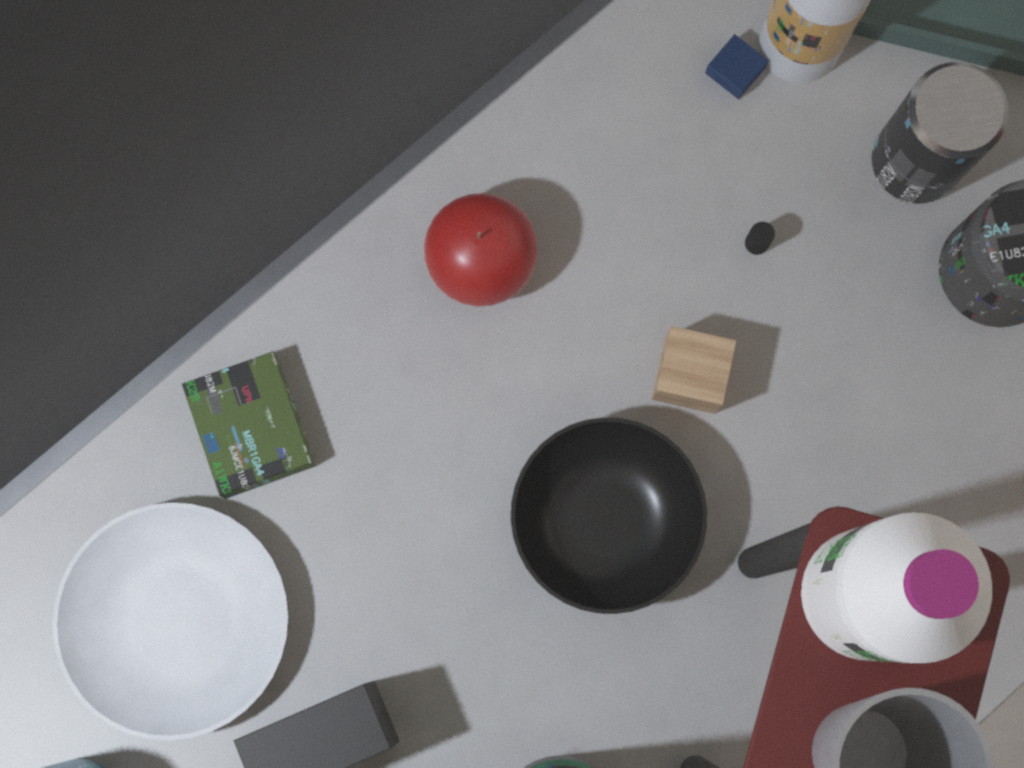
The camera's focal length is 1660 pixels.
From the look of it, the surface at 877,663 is 873 mm from the camera.
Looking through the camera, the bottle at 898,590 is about 740 mm away.
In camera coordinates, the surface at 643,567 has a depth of 1152 mm.
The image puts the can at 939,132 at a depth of 1083 mm.
